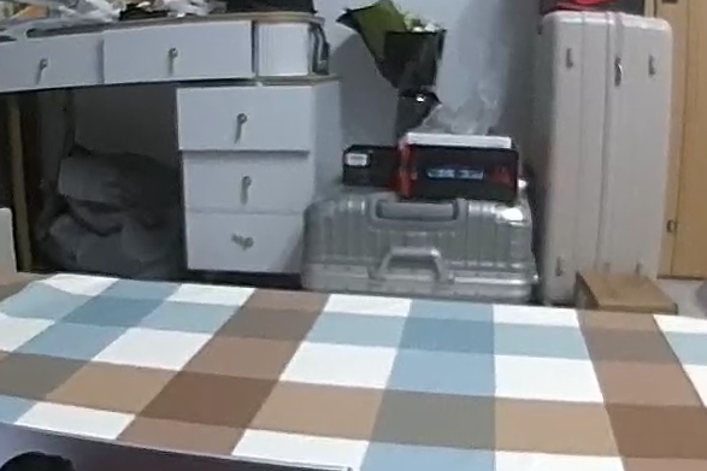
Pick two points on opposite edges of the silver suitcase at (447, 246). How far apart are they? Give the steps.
Real size: about 46.3 cm
Edge pixels: (305, 238), (534, 251)
Size in the image = sqrt((534 - 305)^2 + (251 - 238)^2) = 229 px
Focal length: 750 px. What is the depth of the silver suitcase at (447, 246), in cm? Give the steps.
Depth = focal length * real size / size in the image = 750 * 46.3 / 229 = 151.6 cm
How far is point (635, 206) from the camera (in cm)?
155.5
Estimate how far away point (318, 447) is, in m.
0.360
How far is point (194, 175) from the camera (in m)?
1.792
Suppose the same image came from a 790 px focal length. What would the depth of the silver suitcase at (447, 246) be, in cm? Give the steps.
Depth = focal length * real size / size in the image = 790 * 46.3 / 229 = 159.7 cm
